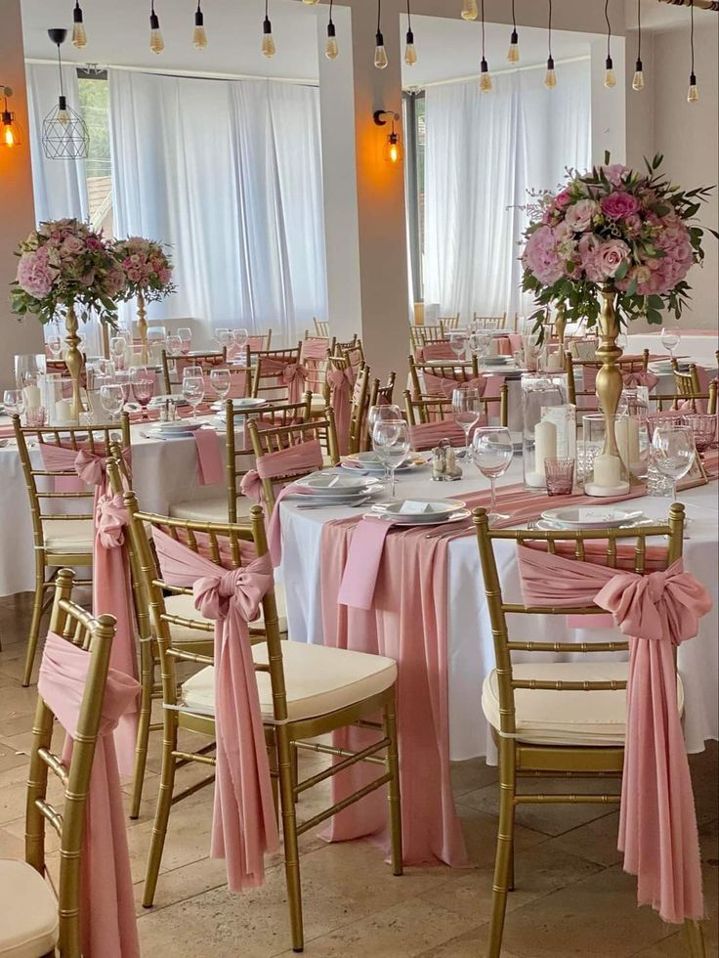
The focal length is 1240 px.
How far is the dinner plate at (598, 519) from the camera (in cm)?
313.3
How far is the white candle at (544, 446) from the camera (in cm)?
362.3
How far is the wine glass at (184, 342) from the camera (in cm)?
914.8
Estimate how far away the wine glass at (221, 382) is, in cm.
595.7
